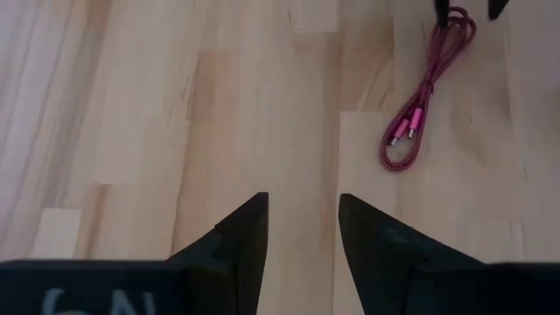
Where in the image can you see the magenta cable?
(419, 114)

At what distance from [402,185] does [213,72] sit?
203 mm

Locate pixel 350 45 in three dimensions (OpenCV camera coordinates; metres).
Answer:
(0.065, -0.109, 0.266)

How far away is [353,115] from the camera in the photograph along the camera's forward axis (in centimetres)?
25.2

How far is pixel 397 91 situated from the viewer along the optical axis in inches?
9.95

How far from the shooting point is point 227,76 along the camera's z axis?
27.2cm

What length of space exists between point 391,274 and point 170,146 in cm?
23.8

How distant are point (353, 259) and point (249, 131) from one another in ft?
0.600

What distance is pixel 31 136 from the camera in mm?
281

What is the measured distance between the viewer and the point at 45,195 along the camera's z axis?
265 mm

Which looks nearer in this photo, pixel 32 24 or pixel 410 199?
pixel 410 199

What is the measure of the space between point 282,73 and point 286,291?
192 millimetres

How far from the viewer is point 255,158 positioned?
0.829 ft

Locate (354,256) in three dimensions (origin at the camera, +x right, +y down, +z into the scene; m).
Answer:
(0.024, 0.032, 0.093)

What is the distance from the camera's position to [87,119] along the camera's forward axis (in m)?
0.278

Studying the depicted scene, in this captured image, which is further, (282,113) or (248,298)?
(282,113)

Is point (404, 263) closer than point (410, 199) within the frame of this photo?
Yes

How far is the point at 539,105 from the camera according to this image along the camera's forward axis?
0.239m
